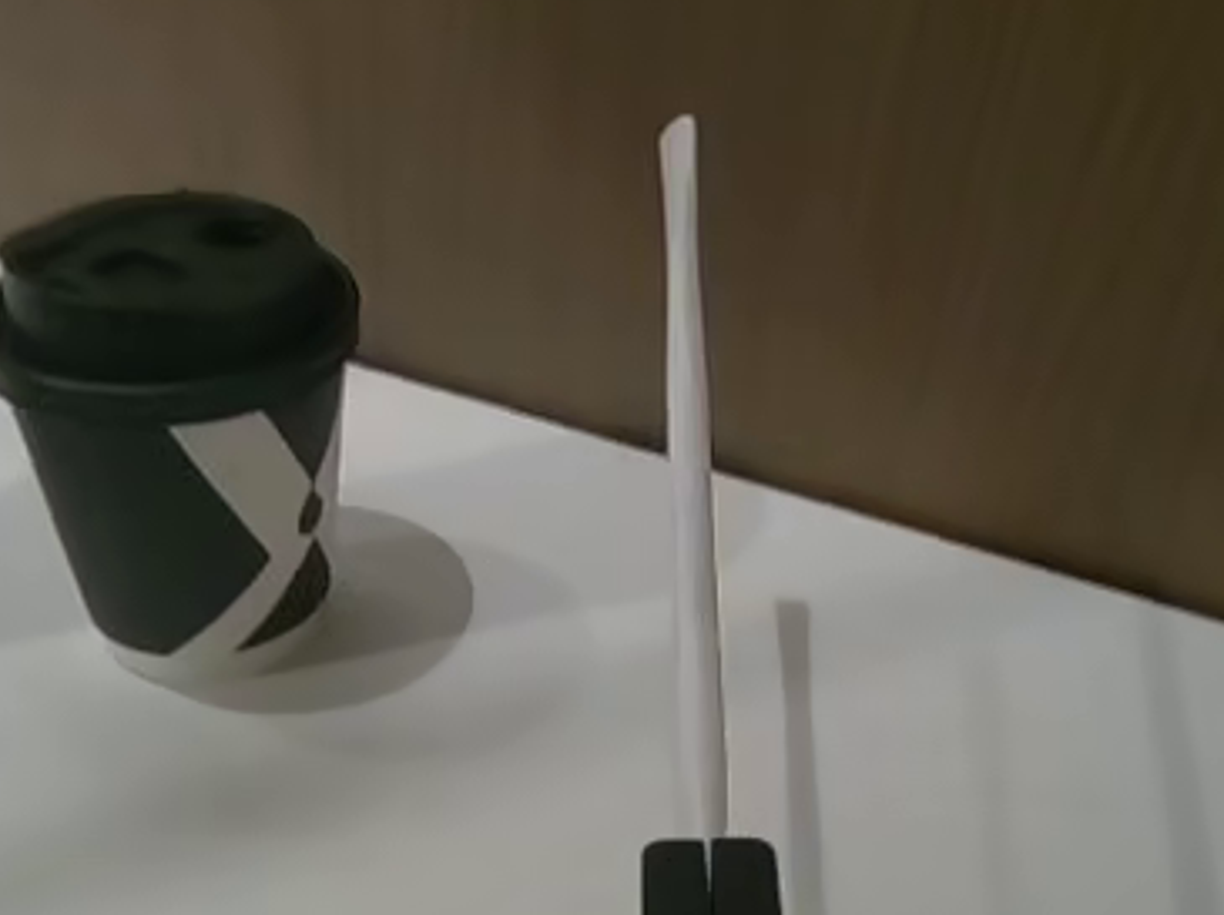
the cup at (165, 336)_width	77 mm
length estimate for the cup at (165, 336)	117 mm
